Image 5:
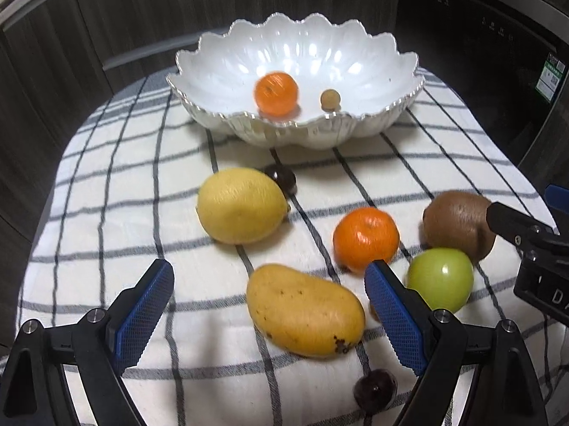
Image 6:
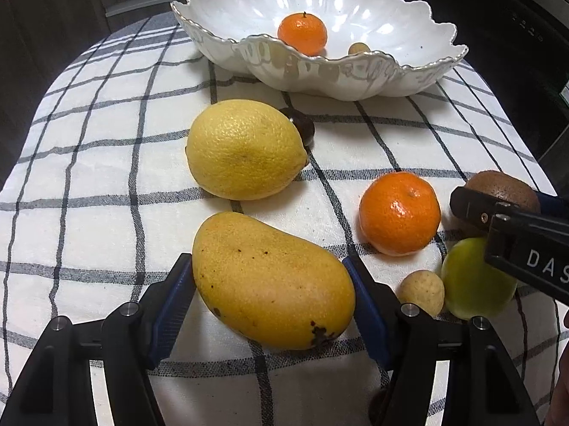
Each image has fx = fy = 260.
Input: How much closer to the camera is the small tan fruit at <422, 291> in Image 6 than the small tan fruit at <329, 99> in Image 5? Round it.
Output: 17 cm.
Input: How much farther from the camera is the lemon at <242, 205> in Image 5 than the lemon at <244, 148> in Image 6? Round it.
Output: 5 cm.
